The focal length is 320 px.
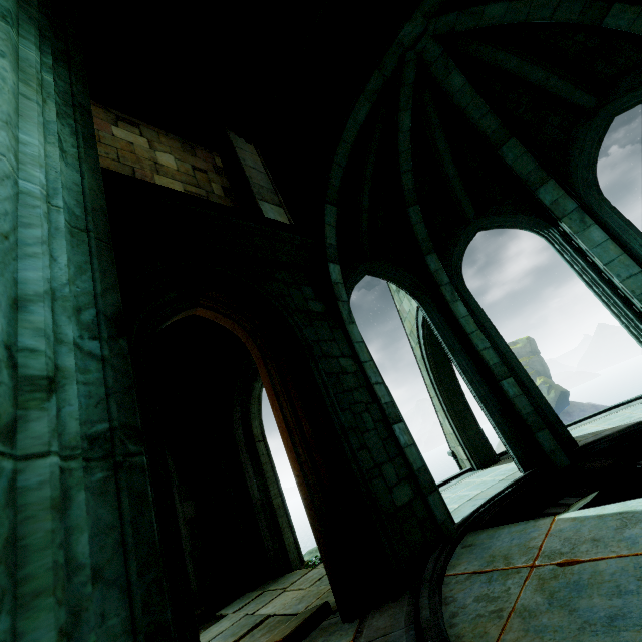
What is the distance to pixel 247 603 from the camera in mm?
6457

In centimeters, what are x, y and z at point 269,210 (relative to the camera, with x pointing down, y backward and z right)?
(-216, -625, -101)

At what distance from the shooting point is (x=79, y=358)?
0.67 metres

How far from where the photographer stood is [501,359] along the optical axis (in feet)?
24.7

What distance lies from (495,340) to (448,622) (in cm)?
605

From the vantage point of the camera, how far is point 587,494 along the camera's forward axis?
5.79m

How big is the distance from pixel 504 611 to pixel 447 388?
7.35 m

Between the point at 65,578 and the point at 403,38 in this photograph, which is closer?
the point at 65,578

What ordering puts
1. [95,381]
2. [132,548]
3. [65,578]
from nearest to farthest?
[65,578] < [132,548] < [95,381]

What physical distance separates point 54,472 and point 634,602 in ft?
12.7

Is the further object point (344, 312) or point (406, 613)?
point (344, 312)

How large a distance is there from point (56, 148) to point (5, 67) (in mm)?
187

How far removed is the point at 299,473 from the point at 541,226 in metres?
8.21

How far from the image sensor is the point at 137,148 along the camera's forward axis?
5.66m

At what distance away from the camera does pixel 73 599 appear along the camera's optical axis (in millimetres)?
456

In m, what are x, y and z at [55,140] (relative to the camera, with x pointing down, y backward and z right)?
(-0.51, -0.90, -0.75)

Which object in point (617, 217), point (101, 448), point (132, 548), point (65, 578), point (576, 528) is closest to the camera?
point (65, 578)

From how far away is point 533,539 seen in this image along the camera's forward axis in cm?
407

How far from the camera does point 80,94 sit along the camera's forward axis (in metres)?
1.21

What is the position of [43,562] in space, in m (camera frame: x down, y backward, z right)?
(0.32, -0.42, -0.37)

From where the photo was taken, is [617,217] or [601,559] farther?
[617,217]

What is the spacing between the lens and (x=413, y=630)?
3.16 meters

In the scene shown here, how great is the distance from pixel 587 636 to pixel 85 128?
13.7 ft
